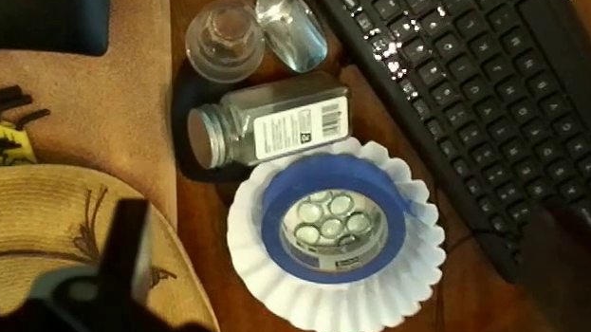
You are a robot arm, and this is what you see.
Q1. Report the point-to-point distance between the white fluted bowl at (335, 313) and the point at (291, 28). Roughly is fine. Say it as you would aloud.
A1. Twenty-three centimetres.

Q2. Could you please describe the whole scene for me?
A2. A roll of blue tape rests on a white, ruffle-edged dish on a brown wooden surface, with round, clear glass-like pieces visible in the roll's center. Above it are a clear bottle lying on its side and other clear, glass-like items, with a black keyboard to the right. A woven straw item, possibly a hat, is at the lower left, partly covered by a dark, blurry shape.

Q3. Now determine: point (207, 118) or point (358, 269), which is farther from the camera?
A3. Point (358, 269).

Q4. The white fluted bowl at (335, 313) and the point at (291, 28): which of them is farther from the lens?
A4. The white fluted bowl.

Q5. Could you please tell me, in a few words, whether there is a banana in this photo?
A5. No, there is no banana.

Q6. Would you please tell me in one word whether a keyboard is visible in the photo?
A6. Yes

